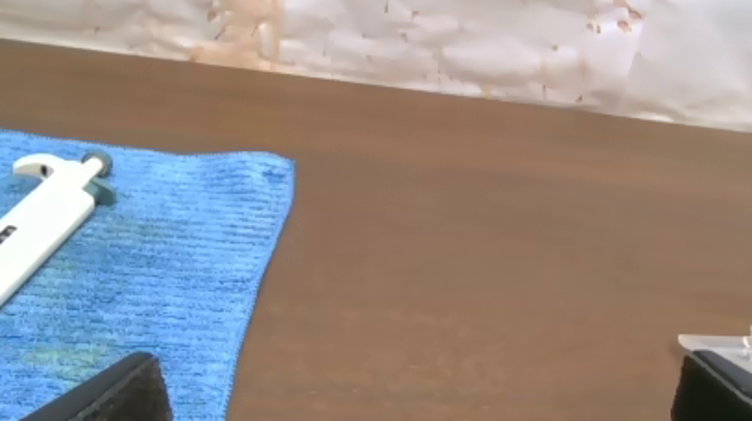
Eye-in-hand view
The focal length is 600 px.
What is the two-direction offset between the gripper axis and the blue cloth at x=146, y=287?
left: 15.4 centimeters, then down: 13.0 centimeters
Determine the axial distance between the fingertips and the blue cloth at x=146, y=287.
18.3 centimeters
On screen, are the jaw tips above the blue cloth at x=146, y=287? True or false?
false
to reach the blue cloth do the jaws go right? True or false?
false
